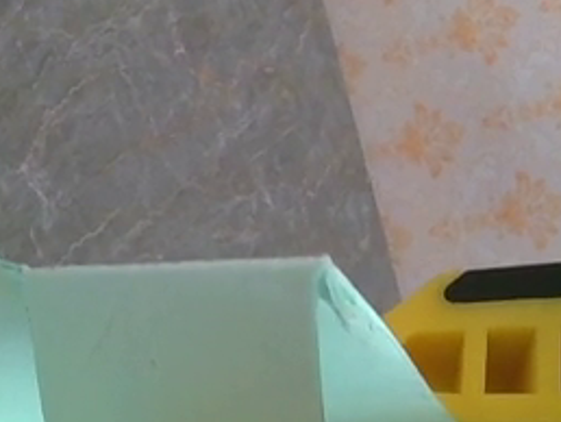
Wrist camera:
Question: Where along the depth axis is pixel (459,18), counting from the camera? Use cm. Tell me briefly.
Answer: Maybe 64.2 cm.

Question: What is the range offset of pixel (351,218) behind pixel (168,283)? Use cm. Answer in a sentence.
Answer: The gap is 50.2 cm.

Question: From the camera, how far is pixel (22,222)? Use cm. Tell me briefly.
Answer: 31.5 cm, roughly.

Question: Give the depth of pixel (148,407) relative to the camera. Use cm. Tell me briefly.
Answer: Approximately 9.1 cm.

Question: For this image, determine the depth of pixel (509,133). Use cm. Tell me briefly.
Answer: Depth: 63.7 cm.

